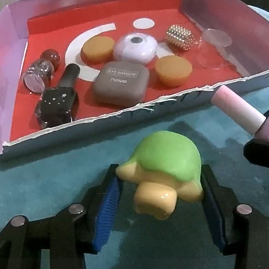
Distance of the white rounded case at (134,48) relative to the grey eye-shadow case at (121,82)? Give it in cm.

5.2

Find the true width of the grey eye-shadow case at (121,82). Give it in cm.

4.8

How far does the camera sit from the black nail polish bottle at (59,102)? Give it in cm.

15.2

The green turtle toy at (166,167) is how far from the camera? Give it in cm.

9.2

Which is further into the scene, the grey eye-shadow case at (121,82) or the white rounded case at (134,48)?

white rounded case

